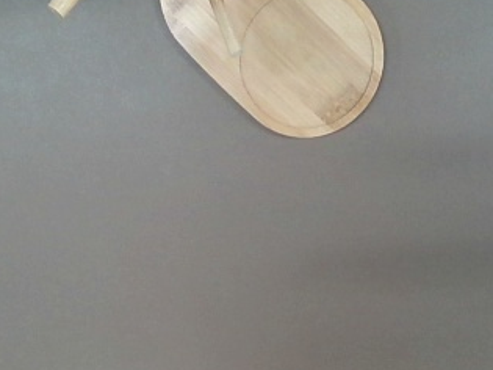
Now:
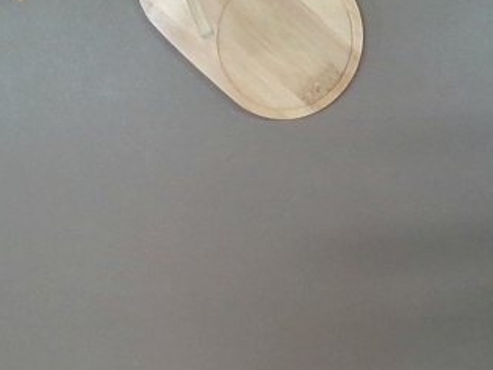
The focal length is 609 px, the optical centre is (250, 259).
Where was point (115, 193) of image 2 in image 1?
[131, 205]
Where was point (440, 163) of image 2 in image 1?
[455, 185]
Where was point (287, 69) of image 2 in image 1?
[307, 88]
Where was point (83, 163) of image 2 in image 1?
[102, 175]
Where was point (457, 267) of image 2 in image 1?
[469, 288]
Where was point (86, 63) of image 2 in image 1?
[109, 76]
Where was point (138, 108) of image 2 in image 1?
[158, 122]
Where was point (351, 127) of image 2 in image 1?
[368, 147]
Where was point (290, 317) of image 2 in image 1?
[301, 333]
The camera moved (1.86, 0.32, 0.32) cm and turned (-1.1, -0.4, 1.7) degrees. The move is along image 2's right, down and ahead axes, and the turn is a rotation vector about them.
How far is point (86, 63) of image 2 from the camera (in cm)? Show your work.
Match in image 1: (109, 76)
Lens distortion: small
Corrected for the turn = (109, 76) rotated by (1.1, 0.4, -1.7) degrees = (107, 68)
Shift in x = 107 - 86 = 21 px
Pixels from centre = 107 - 250 = -143 px
Depth = (focal length × move right - pixels from centre × move ahead) / shift = (609 × 1.86 - (-143) × 0.32) / 21 = (1132.74 - (-45.76)) / 21 = 1178.5 / 21 = 56.1 cm
